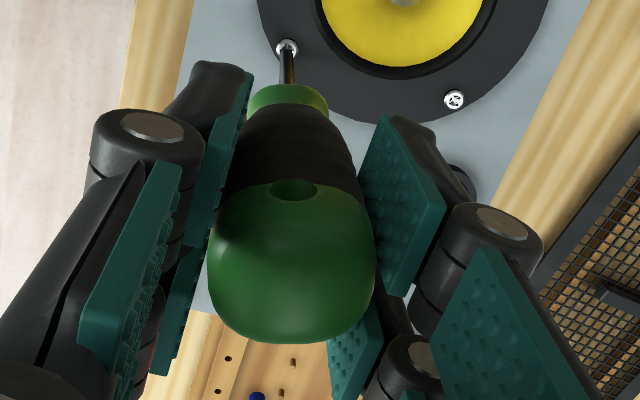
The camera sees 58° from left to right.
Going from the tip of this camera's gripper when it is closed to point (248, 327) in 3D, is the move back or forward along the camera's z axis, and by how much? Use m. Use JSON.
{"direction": "back", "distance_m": 0.023}

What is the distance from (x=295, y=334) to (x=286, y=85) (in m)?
0.096

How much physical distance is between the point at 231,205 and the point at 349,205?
0.071ft

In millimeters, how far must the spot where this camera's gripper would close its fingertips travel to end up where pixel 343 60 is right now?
183

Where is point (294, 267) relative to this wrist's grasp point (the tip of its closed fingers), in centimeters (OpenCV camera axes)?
(0.3, 0.7, -3.0)

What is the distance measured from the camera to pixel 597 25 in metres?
0.430

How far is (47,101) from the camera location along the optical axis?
1.268 m

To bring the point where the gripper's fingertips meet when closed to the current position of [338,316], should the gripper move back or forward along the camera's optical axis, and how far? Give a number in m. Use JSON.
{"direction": "back", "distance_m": 0.023}

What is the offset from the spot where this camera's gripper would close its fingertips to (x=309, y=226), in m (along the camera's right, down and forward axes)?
(0.005, 0.000, -0.029)

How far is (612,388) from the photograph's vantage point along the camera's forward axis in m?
0.579

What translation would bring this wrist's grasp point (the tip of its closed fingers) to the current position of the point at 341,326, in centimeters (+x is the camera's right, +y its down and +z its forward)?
(1.1, 1.9, -2.1)

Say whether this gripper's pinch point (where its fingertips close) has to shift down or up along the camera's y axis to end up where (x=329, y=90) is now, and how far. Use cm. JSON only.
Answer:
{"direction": "up", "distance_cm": 6.2}

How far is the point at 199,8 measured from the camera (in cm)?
28.8

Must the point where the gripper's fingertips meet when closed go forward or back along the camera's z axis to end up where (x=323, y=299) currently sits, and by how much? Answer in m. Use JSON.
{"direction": "back", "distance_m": 0.026}

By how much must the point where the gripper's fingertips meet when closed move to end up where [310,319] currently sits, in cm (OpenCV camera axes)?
(0.5, 1.7, -2.4)

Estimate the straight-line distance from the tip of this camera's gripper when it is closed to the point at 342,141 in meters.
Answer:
0.026

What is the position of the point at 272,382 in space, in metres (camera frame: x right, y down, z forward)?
(-0.046, 0.177, 0.563)

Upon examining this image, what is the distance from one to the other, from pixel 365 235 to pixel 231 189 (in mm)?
28

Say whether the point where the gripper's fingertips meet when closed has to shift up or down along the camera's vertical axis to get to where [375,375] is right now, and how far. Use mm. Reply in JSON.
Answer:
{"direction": "down", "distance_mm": 29}

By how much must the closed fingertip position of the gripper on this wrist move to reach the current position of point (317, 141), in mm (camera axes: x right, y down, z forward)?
(6, -18, 3)
